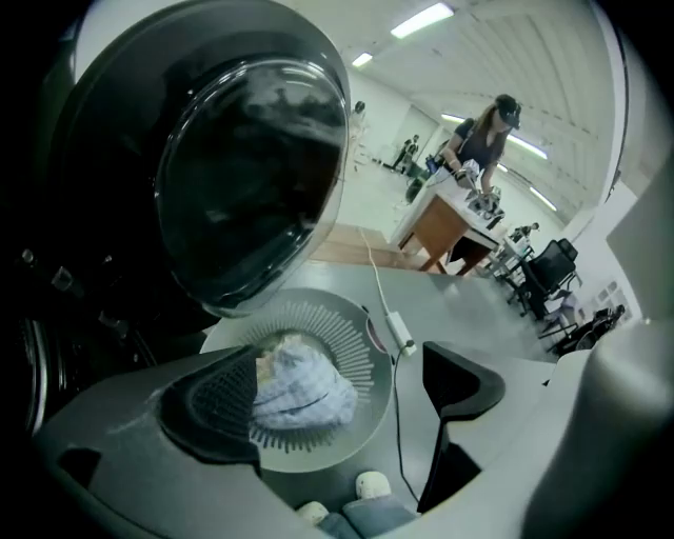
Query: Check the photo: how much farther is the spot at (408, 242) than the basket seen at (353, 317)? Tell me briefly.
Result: Around 92.4 centimeters deeper.
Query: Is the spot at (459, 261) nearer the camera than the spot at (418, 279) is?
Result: no
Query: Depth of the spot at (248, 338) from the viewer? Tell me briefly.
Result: The depth is 35.1 centimeters.
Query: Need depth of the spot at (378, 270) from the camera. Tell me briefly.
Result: Looks like 90.7 centimeters.
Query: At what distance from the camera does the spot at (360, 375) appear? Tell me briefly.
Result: The spot at (360, 375) sits about 35.8 centimeters away.
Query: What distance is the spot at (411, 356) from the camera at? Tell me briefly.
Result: The camera is 61.4 centimeters from the spot at (411, 356).
